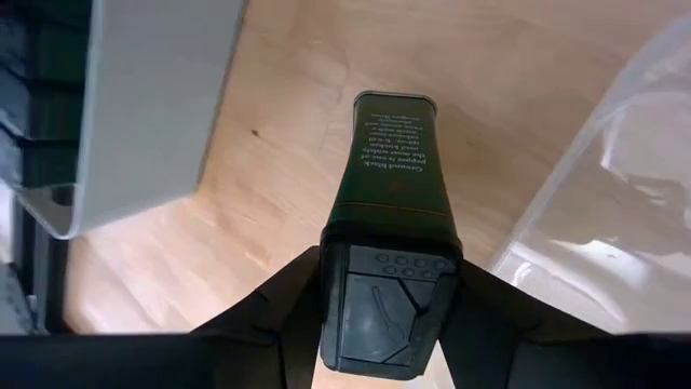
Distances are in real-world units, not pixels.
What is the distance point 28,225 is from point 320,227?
1.231 feet

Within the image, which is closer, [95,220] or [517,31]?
[517,31]

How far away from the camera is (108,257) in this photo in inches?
13.20

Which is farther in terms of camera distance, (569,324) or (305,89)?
(305,89)

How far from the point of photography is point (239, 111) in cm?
21.8

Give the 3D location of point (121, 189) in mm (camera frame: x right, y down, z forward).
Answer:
(-128, -5, 195)

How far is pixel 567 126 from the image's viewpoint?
13.8cm

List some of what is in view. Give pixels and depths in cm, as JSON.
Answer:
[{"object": "black pepper box", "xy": [394, 162], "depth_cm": 9.1}]

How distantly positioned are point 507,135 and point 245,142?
0.15 m

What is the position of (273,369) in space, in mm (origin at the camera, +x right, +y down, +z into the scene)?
(-11, 26, 53)

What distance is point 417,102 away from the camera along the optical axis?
12.6 cm

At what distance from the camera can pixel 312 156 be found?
0.20 meters

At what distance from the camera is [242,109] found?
21.6cm

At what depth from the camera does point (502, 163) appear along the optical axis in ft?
0.50

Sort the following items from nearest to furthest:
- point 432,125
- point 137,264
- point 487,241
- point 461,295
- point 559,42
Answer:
point 461,295, point 432,125, point 559,42, point 487,241, point 137,264

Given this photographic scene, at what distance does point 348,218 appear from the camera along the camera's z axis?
7.3 centimetres

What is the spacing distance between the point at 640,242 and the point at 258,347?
0.15m

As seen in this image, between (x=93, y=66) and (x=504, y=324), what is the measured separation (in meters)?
0.18
